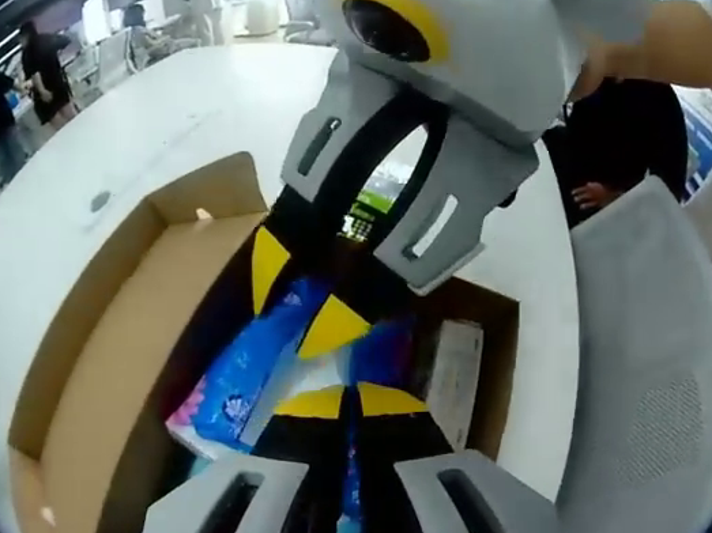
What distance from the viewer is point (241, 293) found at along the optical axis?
0.154m

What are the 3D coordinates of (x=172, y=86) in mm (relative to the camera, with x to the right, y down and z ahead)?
(-434, -422, 475)

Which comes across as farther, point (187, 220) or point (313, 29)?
point (313, 29)

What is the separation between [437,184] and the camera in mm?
89

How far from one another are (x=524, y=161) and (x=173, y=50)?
125.46 inches

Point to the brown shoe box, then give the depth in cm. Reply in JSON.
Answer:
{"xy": [112, 341], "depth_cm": 14.0}

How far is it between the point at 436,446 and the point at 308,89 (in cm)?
53.8

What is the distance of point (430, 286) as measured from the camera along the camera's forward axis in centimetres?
9.9

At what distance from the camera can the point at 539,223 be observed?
302 millimetres

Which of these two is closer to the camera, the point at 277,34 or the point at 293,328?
the point at 293,328

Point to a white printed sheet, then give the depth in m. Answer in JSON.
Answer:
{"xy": [458, 375], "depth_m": 0.139}

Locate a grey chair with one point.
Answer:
[656,369]

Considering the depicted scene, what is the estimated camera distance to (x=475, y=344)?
14.8 cm

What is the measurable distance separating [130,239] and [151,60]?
286.1 centimetres

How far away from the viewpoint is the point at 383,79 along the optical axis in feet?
0.286

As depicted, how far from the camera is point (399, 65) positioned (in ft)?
0.213

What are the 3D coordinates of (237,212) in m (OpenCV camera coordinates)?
(-0.076, -0.034, 0.172)

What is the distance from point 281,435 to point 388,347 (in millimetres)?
84

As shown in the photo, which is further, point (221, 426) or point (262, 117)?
point (262, 117)

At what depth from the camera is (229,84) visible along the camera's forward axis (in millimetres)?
457
